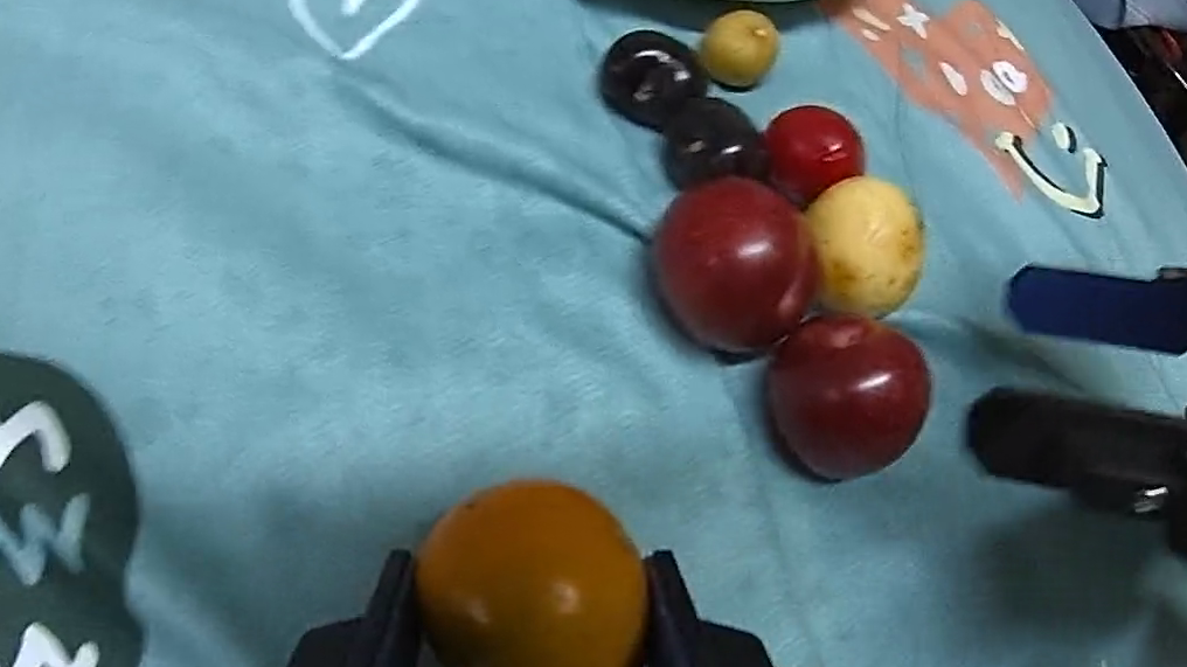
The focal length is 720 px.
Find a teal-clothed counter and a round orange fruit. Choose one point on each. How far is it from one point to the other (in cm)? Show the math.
Teal-clothed counter: at (179, 171), depth ~ 16.4 cm
Round orange fruit: at (535, 603), depth ~ 9.9 cm
Gap across the image ~ 12.5 cm
Depth gap = 16.4 - 9.9 = 6.5 cm
Straight-line distance = sqrt(gap across the image**2 + depth gap**2) = sqrt(12.5**2 + 6.5**2) = 14.1 cm
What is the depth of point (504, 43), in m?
0.204
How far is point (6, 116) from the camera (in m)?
0.158
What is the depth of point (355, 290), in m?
0.163
